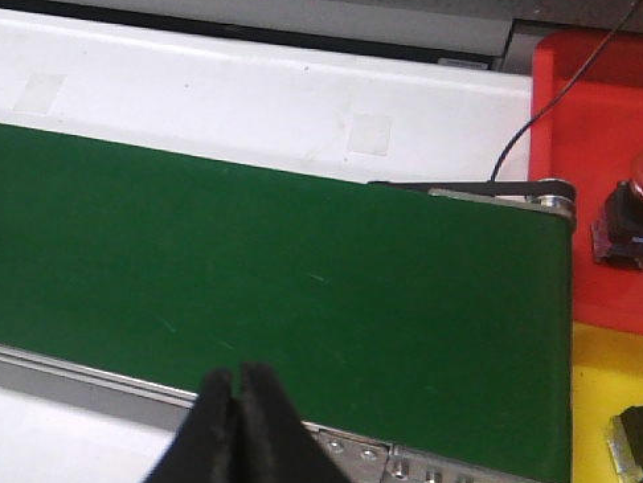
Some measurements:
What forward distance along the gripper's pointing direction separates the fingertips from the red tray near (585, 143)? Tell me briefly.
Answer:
About 0.367 metres, forward only.
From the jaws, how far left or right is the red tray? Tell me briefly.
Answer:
Best guess: 0.246 metres right.
